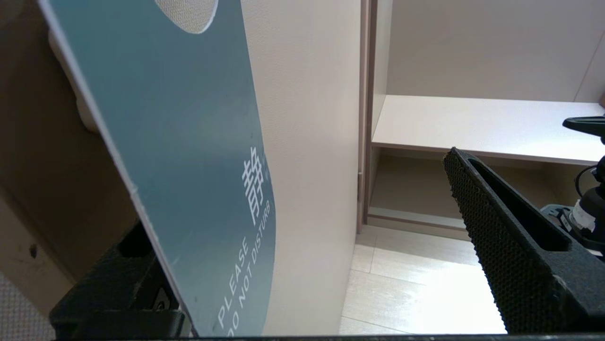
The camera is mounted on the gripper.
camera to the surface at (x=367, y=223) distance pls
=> approx. 134.2 centimeters
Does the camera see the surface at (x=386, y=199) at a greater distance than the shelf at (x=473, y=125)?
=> yes
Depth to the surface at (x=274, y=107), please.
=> approx. 35.1 centimeters
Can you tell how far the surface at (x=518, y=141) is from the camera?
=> approx. 112.8 centimeters
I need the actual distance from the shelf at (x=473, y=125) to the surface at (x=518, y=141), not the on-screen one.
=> approx. 16.8 centimeters
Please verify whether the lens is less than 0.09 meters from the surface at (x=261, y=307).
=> no
